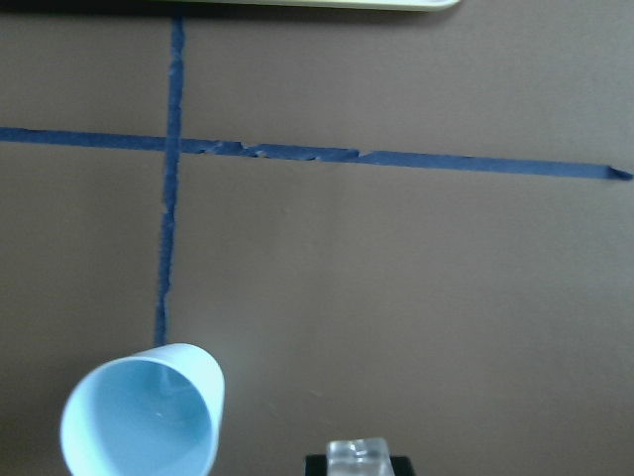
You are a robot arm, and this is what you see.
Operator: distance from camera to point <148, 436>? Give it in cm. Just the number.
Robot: 28.6
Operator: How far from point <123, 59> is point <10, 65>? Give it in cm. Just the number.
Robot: 7.8
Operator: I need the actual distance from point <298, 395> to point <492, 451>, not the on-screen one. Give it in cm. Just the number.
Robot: 13.9
